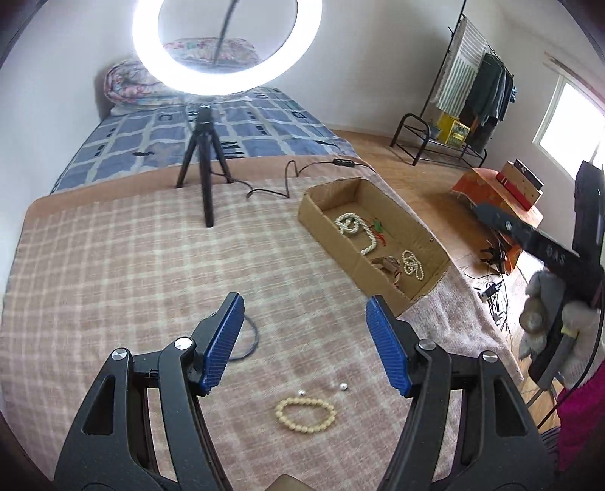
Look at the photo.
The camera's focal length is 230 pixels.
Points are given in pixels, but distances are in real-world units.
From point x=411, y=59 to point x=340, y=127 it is 985 mm.
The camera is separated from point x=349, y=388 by 246 mm.
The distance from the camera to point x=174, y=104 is 798 mm.
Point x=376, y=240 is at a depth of 437 mm.
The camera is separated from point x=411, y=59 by 1447 mm.
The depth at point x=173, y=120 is 687 mm.
